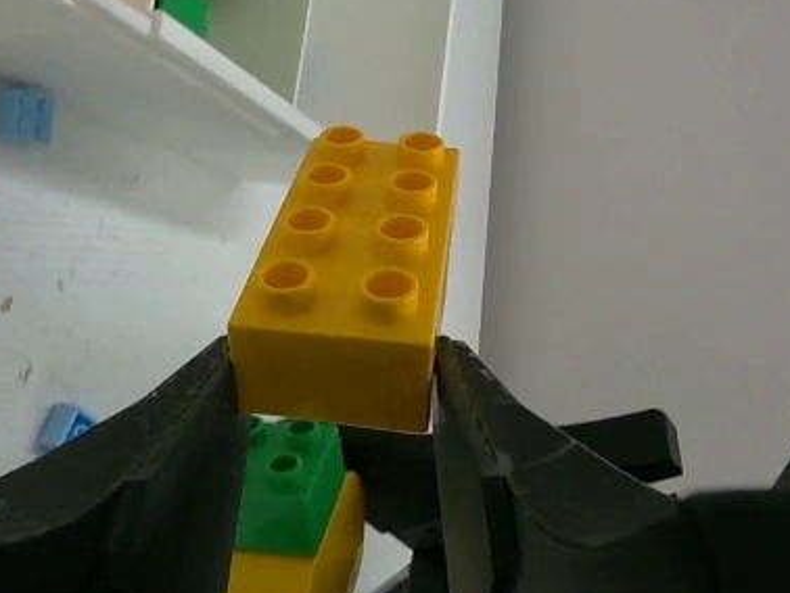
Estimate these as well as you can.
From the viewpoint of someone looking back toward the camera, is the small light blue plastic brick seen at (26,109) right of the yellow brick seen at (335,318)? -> yes
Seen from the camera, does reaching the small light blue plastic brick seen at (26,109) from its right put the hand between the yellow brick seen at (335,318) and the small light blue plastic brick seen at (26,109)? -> yes
